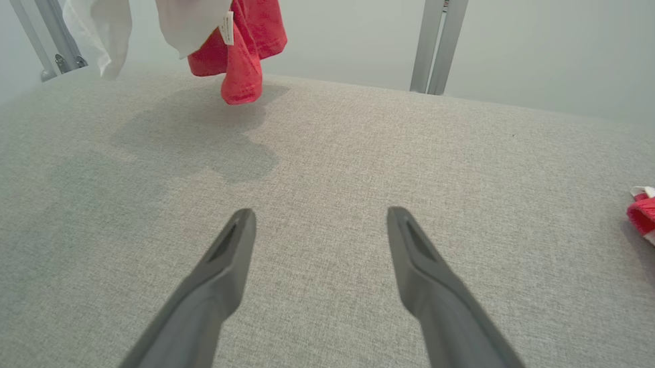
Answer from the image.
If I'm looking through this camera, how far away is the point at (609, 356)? around 19.1 centimeters
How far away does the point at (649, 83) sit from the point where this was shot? around 63.2 centimeters
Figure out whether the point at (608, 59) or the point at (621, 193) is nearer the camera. the point at (621, 193)
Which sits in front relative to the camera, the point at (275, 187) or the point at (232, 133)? the point at (275, 187)
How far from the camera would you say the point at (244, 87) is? around 33.6 centimeters
